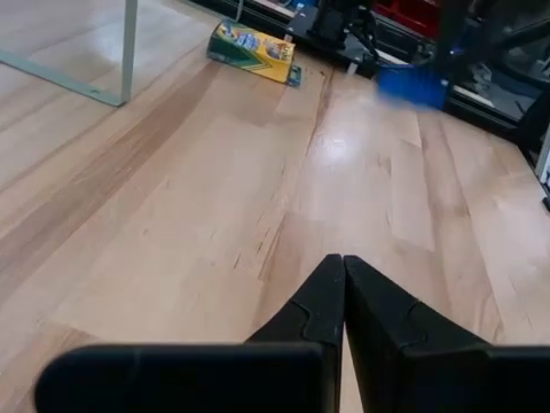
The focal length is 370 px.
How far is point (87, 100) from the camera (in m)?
0.30
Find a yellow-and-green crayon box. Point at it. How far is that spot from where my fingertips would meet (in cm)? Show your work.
Where the fingertips would meet: at (344, 274), depth ≈ 11.0 cm
Yellow-and-green crayon box: at (252, 51), depth ≈ 44.2 cm
Ahead = object depth − fingertip depth = 44.2 − 11.0 = 33.2 cm
Right of the fingertips ≈ -7.9 cm
Down from the fingertips ≈ -20.9 cm
Distance = √(ahead² + right² + down²) = √(33.2² + (-7.9)² + (-20.9)²) = 40.0 cm
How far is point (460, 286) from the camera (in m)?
0.30
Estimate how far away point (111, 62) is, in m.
0.36
